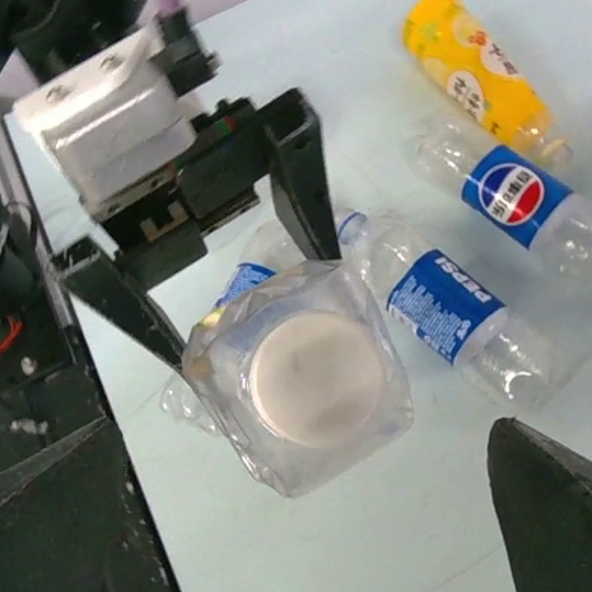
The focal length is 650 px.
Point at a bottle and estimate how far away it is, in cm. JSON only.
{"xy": [557, 223], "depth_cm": 52.6}
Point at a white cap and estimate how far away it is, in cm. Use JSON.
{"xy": [317, 374], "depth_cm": 18.7}
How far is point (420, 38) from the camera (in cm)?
63.0
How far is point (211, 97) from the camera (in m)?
0.714
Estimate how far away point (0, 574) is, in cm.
9.0
